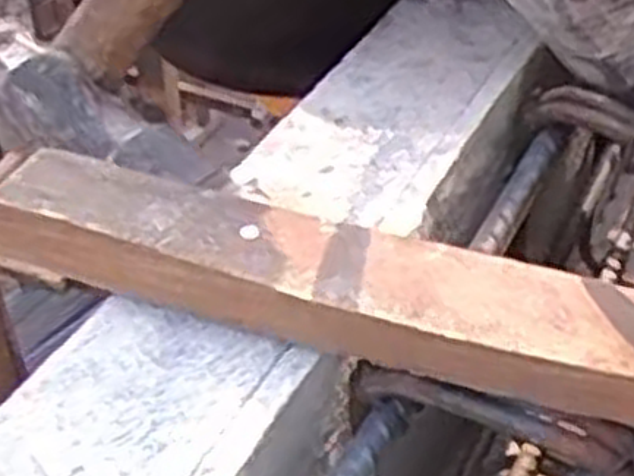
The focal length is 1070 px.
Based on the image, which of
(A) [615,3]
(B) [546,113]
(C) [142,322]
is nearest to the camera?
(C) [142,322]

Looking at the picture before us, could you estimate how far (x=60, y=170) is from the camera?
1.073 ft

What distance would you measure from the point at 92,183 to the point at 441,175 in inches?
4.44

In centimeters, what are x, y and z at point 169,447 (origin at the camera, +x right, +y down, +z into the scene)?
(-3.6, 5.2, 27.3)

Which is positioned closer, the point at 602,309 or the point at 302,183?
the point at 602,309

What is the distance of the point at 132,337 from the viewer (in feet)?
0.993

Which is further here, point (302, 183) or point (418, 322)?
point (302, 183)

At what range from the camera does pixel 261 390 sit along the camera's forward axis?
28.7 centimetres

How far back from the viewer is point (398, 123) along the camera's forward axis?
0.380m

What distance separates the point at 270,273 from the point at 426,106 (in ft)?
0.407

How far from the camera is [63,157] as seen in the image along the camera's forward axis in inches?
13.05

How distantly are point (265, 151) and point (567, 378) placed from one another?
14.3 centimetres

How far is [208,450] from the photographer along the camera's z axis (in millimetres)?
272

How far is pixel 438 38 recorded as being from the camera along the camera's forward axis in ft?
1.398

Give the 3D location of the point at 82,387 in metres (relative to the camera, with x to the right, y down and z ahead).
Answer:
(-0.060, 0.039, 0.289)

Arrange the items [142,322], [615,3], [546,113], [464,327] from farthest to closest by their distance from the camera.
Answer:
[546,113]
[615,3]
[142,322]
[464,327]

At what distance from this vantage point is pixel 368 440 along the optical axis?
0.293 metres

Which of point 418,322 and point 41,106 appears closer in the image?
point 418,322

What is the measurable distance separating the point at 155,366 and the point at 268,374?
30 millimetres

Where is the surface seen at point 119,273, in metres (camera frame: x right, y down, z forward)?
(-0.054, 0.010, 0.307)

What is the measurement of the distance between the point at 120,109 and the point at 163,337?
0.281 ft

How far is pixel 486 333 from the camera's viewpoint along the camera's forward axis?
0.897 feet

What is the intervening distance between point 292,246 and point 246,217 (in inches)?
0.68
